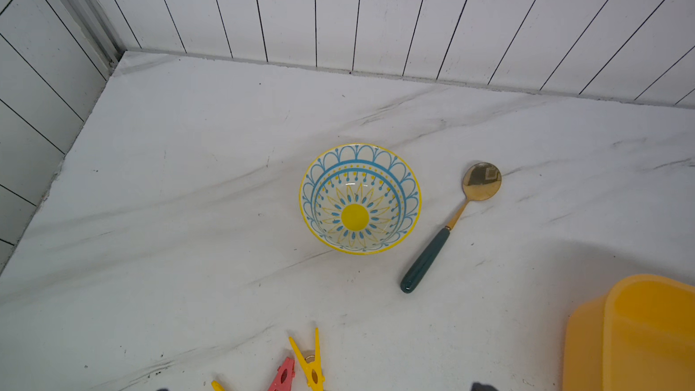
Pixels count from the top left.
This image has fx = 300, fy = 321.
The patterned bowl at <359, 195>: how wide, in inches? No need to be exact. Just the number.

5

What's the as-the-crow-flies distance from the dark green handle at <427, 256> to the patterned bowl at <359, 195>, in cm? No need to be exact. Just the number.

10

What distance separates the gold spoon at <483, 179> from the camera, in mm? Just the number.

346

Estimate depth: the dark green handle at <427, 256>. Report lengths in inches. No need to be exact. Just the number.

12

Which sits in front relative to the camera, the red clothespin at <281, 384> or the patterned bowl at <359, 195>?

red clothespin

